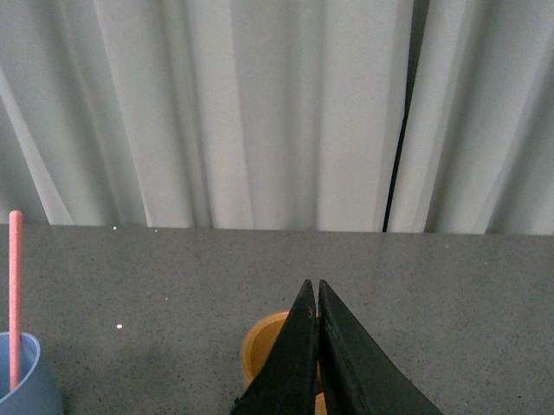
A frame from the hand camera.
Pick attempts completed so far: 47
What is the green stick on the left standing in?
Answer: The stick is pink, not green, and it's in a blue cup.
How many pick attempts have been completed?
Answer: 47 attempts
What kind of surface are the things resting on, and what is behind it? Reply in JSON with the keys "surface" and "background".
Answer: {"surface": "dark grey, speckled flat surface", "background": "pale grey curtain"}
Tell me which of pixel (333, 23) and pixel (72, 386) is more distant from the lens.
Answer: pixel (333, 23)
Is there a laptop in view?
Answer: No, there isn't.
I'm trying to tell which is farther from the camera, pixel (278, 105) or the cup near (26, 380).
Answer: pixel (278, 105)
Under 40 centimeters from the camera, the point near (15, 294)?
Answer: yes
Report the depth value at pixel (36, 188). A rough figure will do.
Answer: about 64 centimeters
